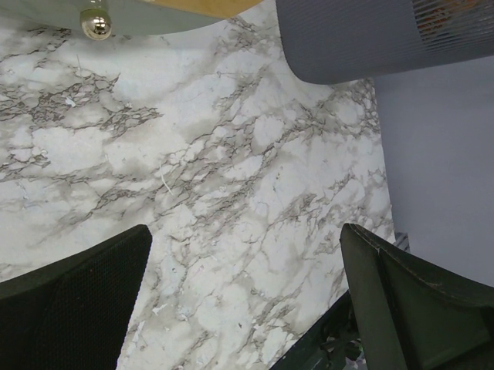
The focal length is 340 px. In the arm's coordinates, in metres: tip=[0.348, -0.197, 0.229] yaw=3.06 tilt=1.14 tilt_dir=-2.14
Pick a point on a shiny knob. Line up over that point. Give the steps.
Shiny knob: pixel (96, 23)
Spot straight below the gripper: (76, 219)
Gap right in the picture ~ -0.010 m (measured parallel to the ground, though from here the point appears right of the landing spot)
Gap up in the picture ~ 0.152 m
Picture right, in the arm's axes = (cos(yaw), sin(yaw)) = (cos(3.06), sin(3.06)) = (-0.997, 0.082)
Picture up, in the arm's axes = (-sin(yaw), cos(yaw)) = (-0.082, -0.997)
Move = gap right * picture right + gap up * picture up = -0.010 * (-0.997, 0.082) + 0.152 * (-0.082, -0.997) = (-0.002, -0.152) m
Target = tip + move = (0.348, -0.197) + (-0.002, -0.152) = (0.346, -0.349) m
Distance to move = sqrt((-0.002)**2 + (-0.152)**2) = 0.152 m
Lined up before moving (within 0.02 m)? 0.152 >= 0.02, so no
